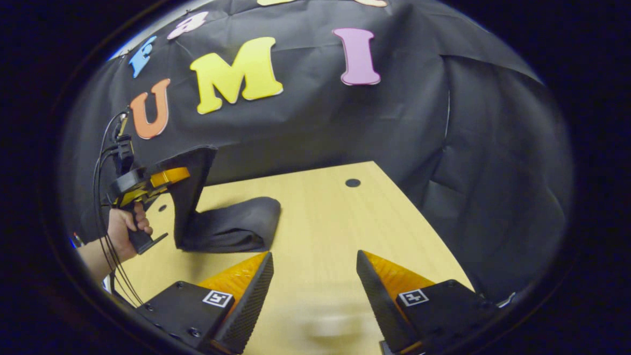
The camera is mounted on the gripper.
1. Report the depth difference of point column 249, row 106 with respect to the wooden table at column 335, row 223. In cm, please.
12.0cm.
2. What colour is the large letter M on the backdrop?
Yellow.
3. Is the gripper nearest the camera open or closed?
It is open.
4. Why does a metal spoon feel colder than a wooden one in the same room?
Metal conducts heat away from your hand faster than wood does.
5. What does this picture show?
A wide-angle view past two gripper jaws shows a light wooden table with a folded dark cloth on it, a hand holding another gripper at the left, and colourful letters on a black backdrop.
